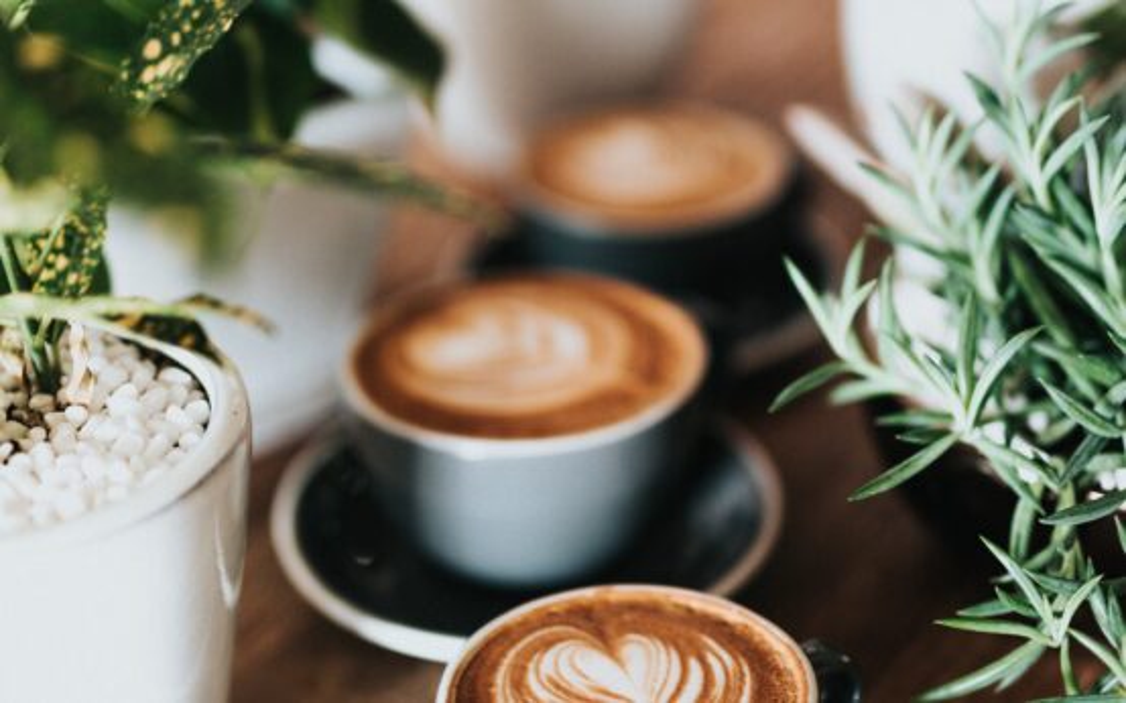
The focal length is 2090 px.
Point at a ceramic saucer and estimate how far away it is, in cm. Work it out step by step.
Location: (454, 606)
Opposite edges: (283, 565), (779, 521)
Size in pixels = √((779 − 283)² + (565 − 521)²) = 498 px
Actual size ≈ 13.6 cm
Depth = focal length × actual size / size in pixels = 2090 × 13.6 / 498 = 57.1 cm
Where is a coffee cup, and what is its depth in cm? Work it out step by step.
Location: (523, 419)
Opposite edges: (360, 448), (698, 387)
Size in pixels = √((698 − 360)² + (448 − 387)²) = 343 px
Actual size ≈ 9.1 cm
Depth = focal length × actual size / size in pixels = 2090 × 9.1 / 343 = 55.4 cm
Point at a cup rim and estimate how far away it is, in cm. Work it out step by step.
Location: (511, 441)
Opposite edges: (344, 393), (694, 397)
Size in pixels = √((694 − 344)² + (397 − 393)²) = 350 px
Actual size ≈ 9.0 cm
Depth = focal length × actual size / size in pixels = 2090 × 9.0 / 350 = 53.7 cm
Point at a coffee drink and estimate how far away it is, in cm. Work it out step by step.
Location: (527, 356)
Opposite edges: (356, 364), (702, 348)
Size in pixels = √((702 − 356)² + (364 − 348)²) = 346 px
Actual size ≈ 9.6 cm
Depth = focal length × actual size / size in pixels = 2090 × 9.6 / 346 = 58.0 cm
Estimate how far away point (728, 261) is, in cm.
66.9
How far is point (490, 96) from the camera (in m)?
0.727
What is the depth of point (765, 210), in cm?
67.3
